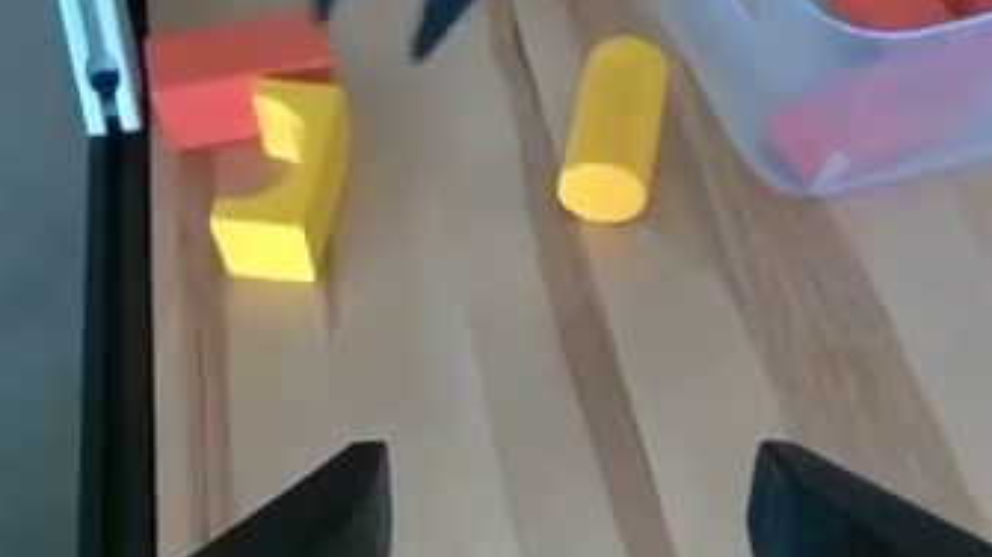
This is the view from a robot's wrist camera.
If you index the photo as a matrix with rows counted from the top, does the yellow arch block at (285, 185) sit in an earlier row than the red block at (235, 66)?
[a] yes [b] no
Answer: b
From the camera's view, which side of the red block at (235, 66) should you push, left or right, to slide it away from the yellow cylinder at (611, 125)?
[a] left [b] right
Answer: b
If the yellow arch block at (285, 185) tows the yellow cylinder at (611, 125) behind it, which way is the pair heading in the image, left or right?
[a] left [b] right
Answer: a
Calling sorted(objects, key=lambda o: o.y) on pixel coordinates with y pointing down, which is last, the red block at (235, 66) or the yellow arch block at (285, 185)?
[a] the yellow arch block [b] the red block
Answer: a
